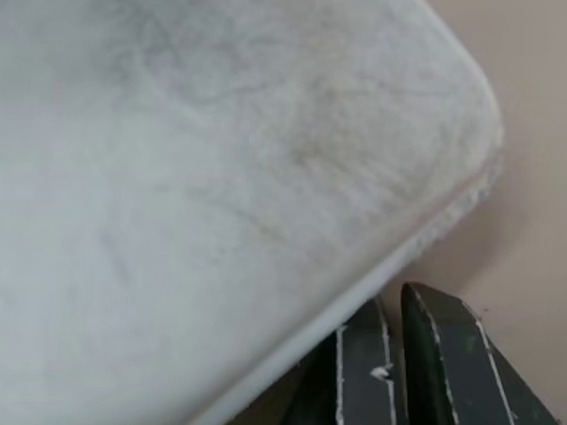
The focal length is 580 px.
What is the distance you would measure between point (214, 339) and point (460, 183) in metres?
0.038

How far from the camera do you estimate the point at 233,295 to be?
0.067 metres

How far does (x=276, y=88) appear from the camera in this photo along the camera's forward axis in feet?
0.256

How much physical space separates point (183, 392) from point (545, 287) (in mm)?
66

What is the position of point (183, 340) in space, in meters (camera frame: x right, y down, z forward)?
(-0.011, 0.014, 0.065)

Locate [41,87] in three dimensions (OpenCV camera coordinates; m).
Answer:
(-0.030, -0.016, 0.077)

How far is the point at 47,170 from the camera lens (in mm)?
73

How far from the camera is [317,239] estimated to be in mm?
70

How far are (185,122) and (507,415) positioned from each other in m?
0.052

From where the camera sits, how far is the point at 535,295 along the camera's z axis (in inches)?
3.76

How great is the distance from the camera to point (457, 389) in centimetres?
6.3

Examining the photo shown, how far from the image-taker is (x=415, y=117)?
7.9 centimetres

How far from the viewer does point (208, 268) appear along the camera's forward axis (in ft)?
0.223

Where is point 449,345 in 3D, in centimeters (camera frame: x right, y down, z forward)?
(2.0, 1.6, 6.7)

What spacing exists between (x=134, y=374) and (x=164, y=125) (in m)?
0.031

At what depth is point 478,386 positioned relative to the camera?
0.064 m
